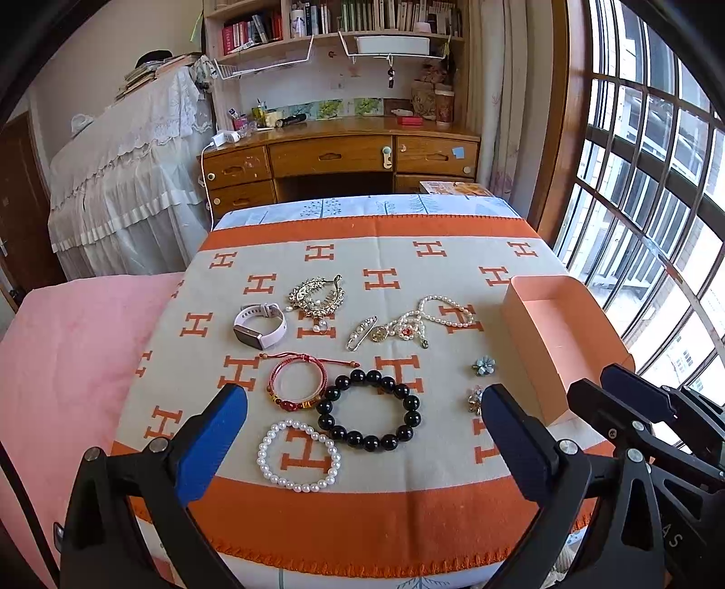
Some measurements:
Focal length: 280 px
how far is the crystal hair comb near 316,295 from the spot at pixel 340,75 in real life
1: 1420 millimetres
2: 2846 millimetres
1
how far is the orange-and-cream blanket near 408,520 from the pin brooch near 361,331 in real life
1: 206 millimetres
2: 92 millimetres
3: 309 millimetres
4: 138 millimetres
1
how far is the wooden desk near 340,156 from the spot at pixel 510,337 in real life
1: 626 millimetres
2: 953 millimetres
2
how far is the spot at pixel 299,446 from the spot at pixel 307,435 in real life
13 millimetres
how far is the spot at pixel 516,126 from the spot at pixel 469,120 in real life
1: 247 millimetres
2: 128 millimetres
1
